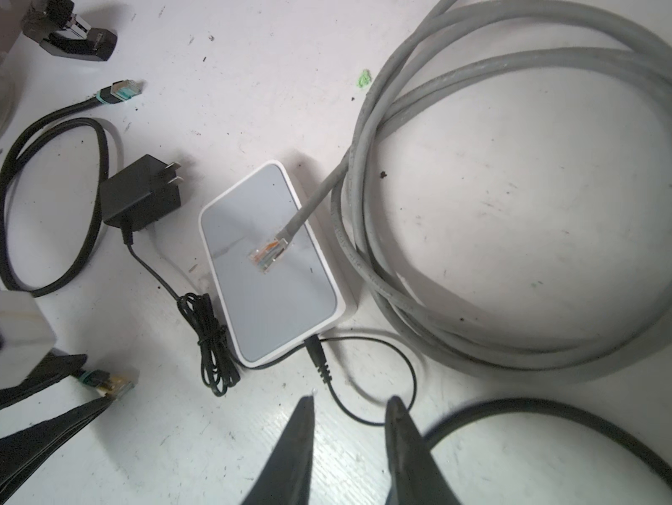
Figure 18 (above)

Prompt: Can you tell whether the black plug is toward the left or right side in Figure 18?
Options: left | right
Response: left

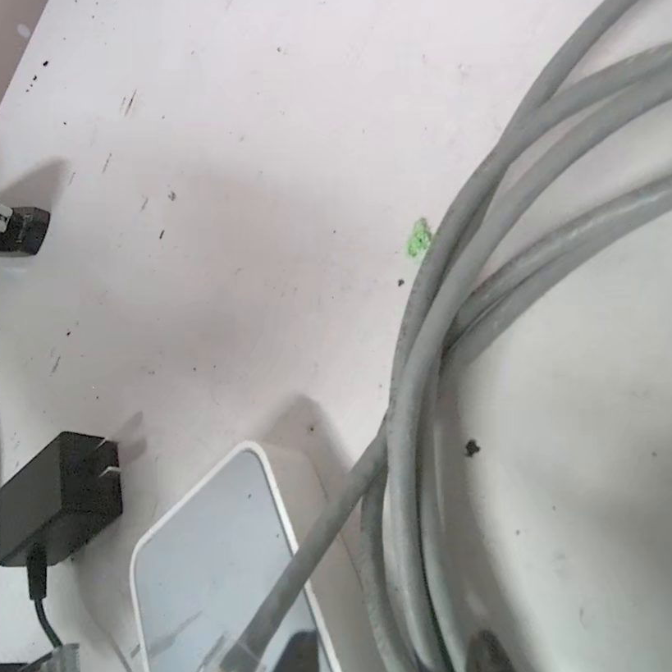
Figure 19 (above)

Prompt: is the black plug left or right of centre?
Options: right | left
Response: left

